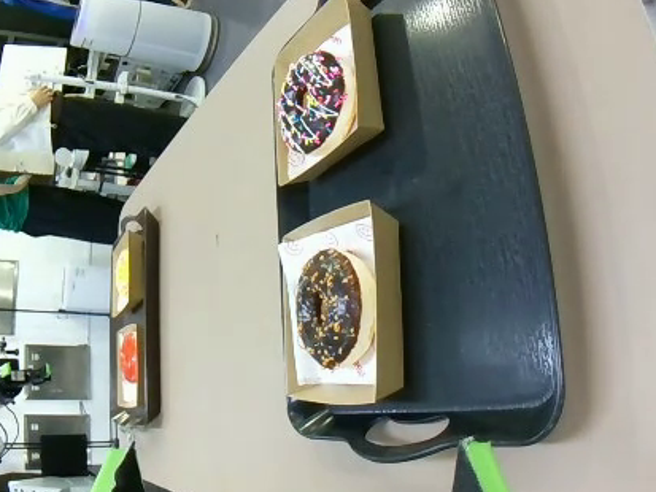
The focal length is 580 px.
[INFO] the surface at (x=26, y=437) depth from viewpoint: 4.0 m.
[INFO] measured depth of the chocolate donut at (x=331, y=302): 0.4 m.
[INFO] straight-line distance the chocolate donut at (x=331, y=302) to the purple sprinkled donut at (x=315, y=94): 0.2 m.
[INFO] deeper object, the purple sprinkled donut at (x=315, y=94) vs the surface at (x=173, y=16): The surface at (x=173, y=16).
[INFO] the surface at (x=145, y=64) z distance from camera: 3.5 m.
